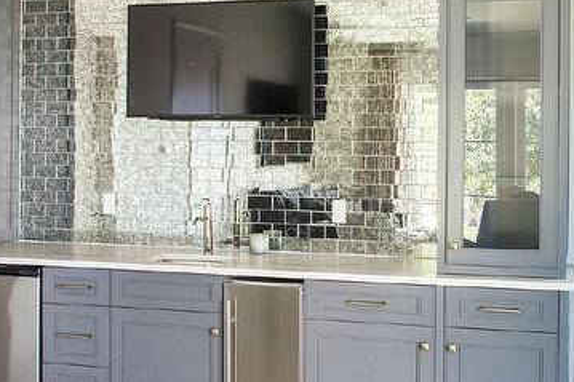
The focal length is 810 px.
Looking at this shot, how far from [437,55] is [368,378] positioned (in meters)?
1.59

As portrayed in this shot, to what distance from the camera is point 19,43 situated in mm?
4764

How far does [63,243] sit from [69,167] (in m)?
0.43

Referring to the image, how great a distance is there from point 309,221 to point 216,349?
0.83 metres

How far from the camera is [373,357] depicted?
3.60 meters

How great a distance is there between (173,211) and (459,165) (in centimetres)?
173

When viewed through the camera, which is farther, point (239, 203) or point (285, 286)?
point (239, 203)

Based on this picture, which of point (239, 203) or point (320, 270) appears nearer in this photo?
point (320, 270)

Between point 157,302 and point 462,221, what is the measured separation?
4.89 ft

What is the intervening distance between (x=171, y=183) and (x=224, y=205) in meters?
0.34

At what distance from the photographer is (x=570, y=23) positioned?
10.9ft

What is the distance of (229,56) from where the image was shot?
13.9 ft

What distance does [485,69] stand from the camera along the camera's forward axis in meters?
3.45

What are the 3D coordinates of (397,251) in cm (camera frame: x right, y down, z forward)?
(57, 31, 411)

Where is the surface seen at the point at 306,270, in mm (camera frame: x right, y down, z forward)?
(91, 359, 3690)

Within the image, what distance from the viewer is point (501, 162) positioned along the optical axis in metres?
3.44

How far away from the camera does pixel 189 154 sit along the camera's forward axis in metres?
4.47

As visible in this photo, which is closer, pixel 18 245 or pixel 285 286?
pixel 285 286

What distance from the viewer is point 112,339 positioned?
158 inches

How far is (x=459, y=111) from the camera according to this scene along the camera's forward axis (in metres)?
3.48

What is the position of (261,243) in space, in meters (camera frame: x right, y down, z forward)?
(-0.12, 0.26, 4.15)
